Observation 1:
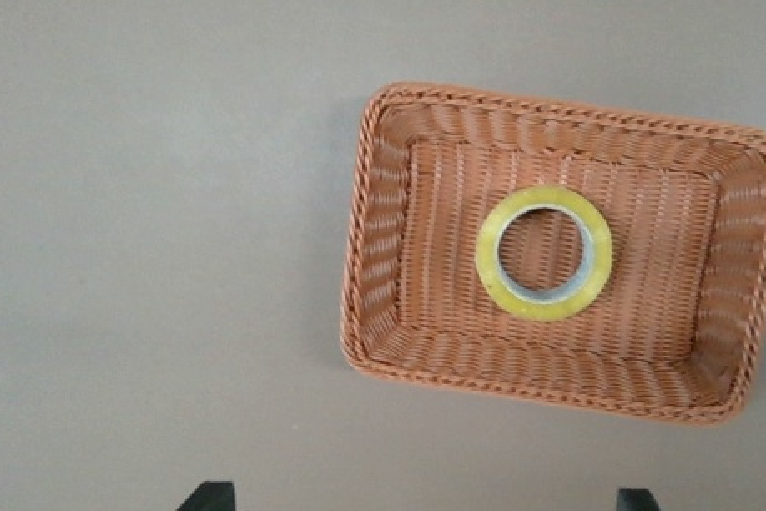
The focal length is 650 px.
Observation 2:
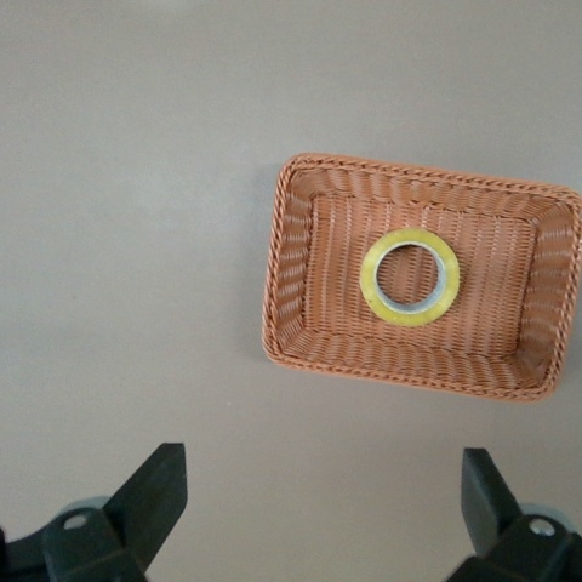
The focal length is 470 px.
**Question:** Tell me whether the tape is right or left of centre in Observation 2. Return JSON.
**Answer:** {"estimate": "right"}

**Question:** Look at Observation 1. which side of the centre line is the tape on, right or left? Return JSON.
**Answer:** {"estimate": "right"}

